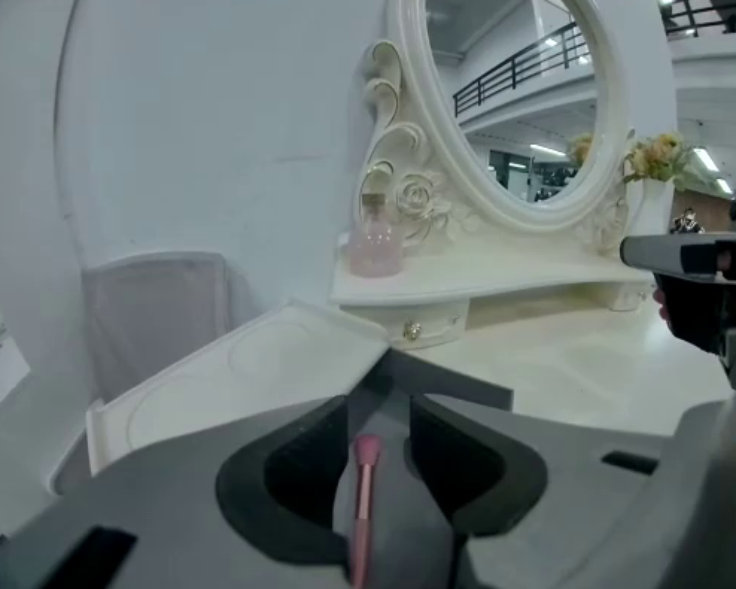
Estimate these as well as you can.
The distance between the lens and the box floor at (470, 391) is 0.174 metres.
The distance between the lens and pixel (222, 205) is 0.332 metres.
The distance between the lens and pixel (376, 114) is 0.280 metres.
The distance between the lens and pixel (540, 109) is 2.539 metres.
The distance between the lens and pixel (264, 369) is 0.177 metres.
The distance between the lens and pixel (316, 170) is 0.322 metres.
